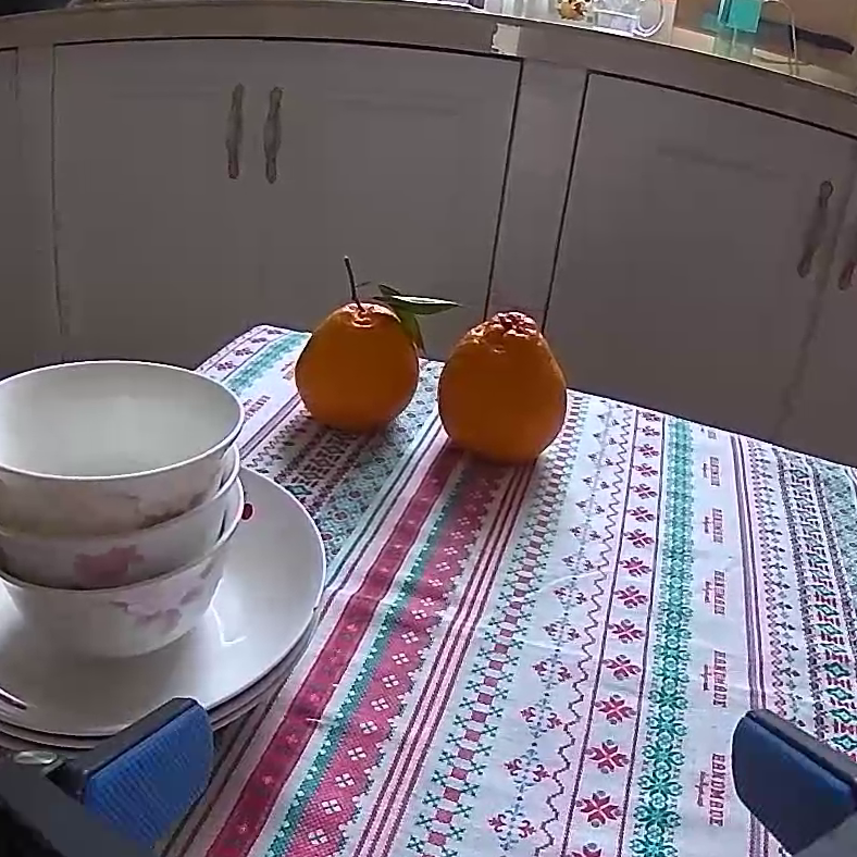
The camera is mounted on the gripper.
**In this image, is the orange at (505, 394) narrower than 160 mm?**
yes

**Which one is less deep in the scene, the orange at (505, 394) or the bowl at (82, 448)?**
the bowl

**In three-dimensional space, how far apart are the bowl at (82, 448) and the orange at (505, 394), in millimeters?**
257 mm

